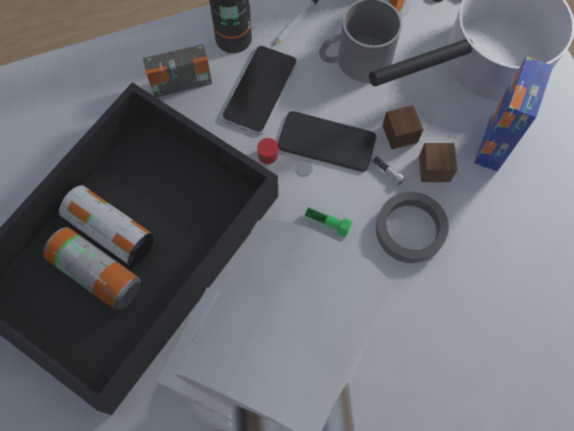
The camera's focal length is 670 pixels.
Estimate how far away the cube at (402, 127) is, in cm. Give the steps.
Real size ≈ 5.7 cm
Opposite edges: (397, 108), (407, 145)
Apparent size = √((407 − 397)² + (145 − 108)²) = 38 px
Depth = focal length × real size / apparent size = 670 × 5.7 / 38 = 100.5 cm
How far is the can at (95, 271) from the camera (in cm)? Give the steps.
Real size ≈ 14.0 cm
Opposite edges: (49, 237), (132, 298)
Apparent size = √((132 − 49)² + (298 − 237)²) = 103 px
Depth = focal length × real size / apparent size = 670 × 14.0 / 103 = 91.1 cm
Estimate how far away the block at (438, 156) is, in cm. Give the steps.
Real size ≈ 5.7 cm
Opposite edges: (438, 143), (438, 181)
Apparent size = 181 − 143 = 38 px
Depth = focal length × real size / apparent size = 670 × 5.7 / 38 = 100.5 cm
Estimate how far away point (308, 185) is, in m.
1.000
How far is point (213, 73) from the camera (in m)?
1.069
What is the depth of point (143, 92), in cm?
96.9
